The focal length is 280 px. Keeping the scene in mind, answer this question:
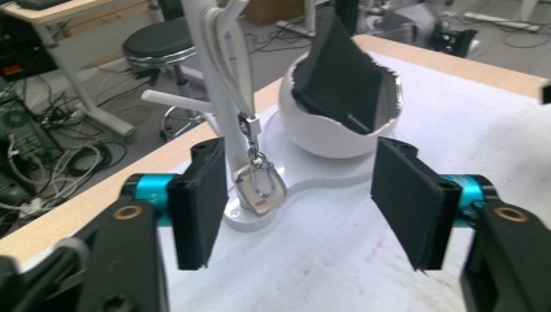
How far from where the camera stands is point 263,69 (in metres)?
1.881

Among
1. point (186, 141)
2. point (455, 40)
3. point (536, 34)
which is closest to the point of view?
point (186, 141)

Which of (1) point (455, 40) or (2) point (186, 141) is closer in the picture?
(2) point (186, 141)

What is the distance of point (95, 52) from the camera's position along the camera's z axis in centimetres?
152.4

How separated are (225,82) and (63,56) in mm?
1570

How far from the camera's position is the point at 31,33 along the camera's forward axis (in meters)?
1.876

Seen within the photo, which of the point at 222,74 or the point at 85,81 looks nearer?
the point at 222,74

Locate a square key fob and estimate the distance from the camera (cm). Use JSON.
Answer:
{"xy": [257, 186], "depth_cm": 26.2}

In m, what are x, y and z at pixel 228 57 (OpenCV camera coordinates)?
(-0.032, -0.066, 0.190)

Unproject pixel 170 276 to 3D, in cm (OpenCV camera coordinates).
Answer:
(-9.7, 11.1, 25.9)

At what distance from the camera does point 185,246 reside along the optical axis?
7.7cm

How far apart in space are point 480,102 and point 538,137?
0.287 feet

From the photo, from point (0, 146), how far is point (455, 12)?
3.000 meters

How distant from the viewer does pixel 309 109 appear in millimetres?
269

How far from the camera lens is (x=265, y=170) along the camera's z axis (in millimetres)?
254

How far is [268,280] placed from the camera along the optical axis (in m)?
0.250

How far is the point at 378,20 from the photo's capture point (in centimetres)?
206.8

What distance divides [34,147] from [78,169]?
8.43 inches
